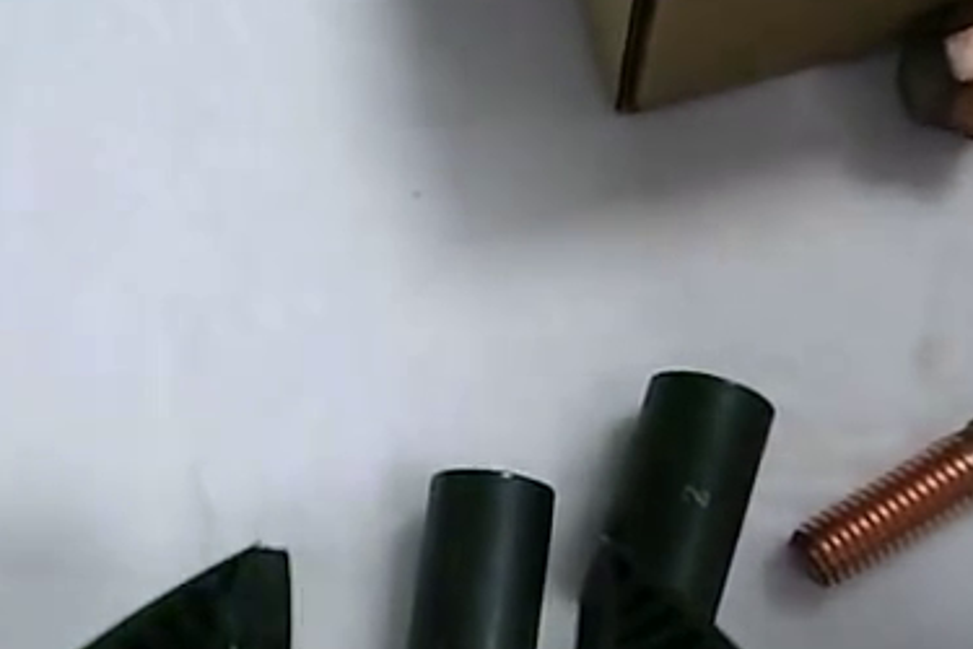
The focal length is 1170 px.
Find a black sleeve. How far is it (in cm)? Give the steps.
Position in the image: (476, 598)
Endpoints: (416, 589), (539, 605)
Size in the image = √((539 - 416)² + (605 - 589)²) = 124 px
Actual size ≈ 1.7 cm
Depth = focal length · actual size / size in the image = 1170 · 1.7 / 124 = 16.0 cm
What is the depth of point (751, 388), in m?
0.16
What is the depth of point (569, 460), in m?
0.17
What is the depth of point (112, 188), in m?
0.19
